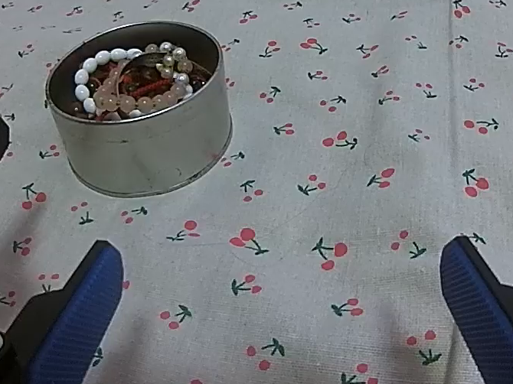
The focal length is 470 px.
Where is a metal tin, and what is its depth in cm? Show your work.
Pixel: (149, 154)
Endpoints: (55, 122), (227, 97)
Apparent size = sqrt((227 - 55)^2 + (122 - 97)^2) = 174 px
Physical size ≈ 8.6 cm
Depth = focal length * physical size / apparent size = 470 * 8.6 / 174 = 23.2 cm
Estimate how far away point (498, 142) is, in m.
0.219
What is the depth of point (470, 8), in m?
0.306
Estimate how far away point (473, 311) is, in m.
0.089
